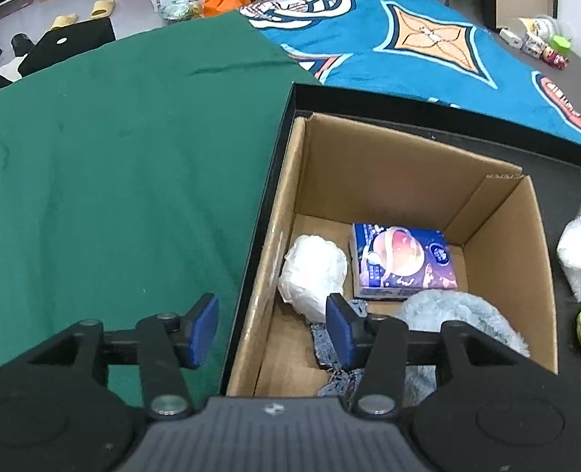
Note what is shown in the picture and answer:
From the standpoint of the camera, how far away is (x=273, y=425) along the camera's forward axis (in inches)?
2.20

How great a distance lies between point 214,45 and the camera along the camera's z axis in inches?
15.23

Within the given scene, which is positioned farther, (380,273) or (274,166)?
(274,166)

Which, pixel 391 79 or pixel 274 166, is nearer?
pixel 274 166

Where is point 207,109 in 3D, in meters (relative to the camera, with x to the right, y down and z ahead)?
(-0.081, -0.123, 0.325)

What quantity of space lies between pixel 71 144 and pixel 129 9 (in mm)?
1451

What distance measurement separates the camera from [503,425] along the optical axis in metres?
0.050

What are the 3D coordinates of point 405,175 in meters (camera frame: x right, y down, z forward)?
(0.067, -0.034, 0.196)

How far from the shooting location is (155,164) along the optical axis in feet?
0.941

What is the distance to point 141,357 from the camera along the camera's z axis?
0.075 meters

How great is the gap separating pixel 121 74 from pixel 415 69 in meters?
0.357

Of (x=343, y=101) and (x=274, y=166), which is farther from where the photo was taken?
(x=343, y=101)

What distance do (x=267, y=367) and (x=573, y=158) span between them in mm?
373

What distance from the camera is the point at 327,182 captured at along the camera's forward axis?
0.214 m

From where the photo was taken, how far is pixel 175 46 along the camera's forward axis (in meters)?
0.386

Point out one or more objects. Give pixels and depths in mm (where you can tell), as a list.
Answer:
- white crumpled wad (315, 271): 184 mm
- cardboard box (377, 166): 194 mm
- blue knitted cloth (324, 347)
- tissue pack (401, 261): 206 mm
- green cloth (87, 185): 274 mm
- black tray (562, 166): 294 mm

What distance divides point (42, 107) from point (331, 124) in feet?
1.205

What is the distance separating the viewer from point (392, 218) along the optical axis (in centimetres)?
22.8
